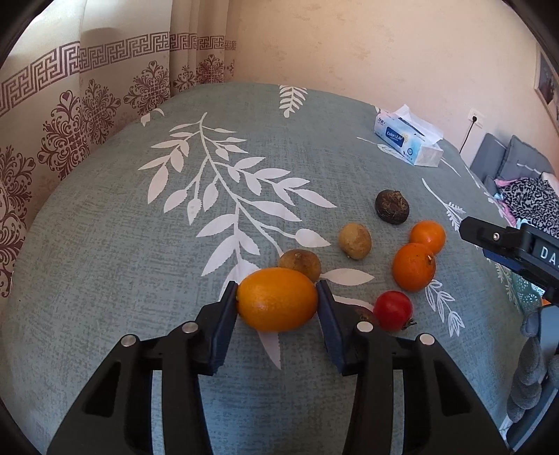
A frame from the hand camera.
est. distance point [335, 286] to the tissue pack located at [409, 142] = 304 millimeters.
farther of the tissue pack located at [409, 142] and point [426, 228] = The tissue pack located at [409, 142].
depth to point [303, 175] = 228 millimeters.
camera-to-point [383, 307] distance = 122 millimeters.
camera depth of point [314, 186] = 218 millimeters.
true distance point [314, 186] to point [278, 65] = 962 millimeters.
